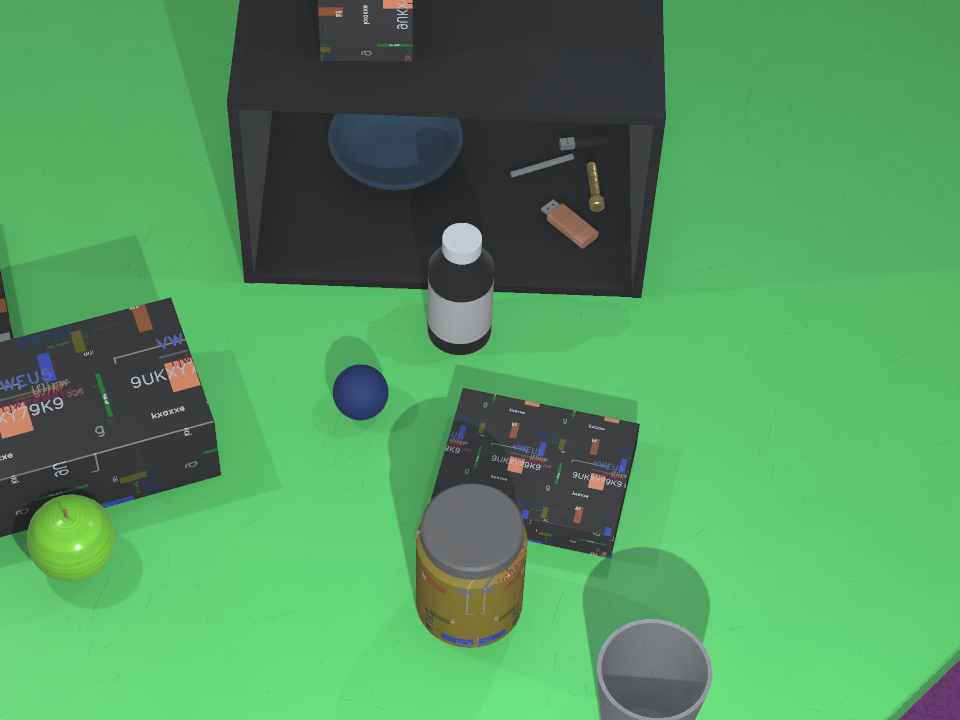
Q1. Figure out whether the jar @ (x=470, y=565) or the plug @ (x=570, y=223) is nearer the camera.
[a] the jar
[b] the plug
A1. a

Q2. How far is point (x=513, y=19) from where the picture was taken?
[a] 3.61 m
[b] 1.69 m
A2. b

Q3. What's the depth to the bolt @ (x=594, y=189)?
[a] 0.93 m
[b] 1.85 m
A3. b

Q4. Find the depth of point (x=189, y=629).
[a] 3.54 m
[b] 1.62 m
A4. b

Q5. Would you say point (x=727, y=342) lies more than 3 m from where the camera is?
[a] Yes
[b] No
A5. b

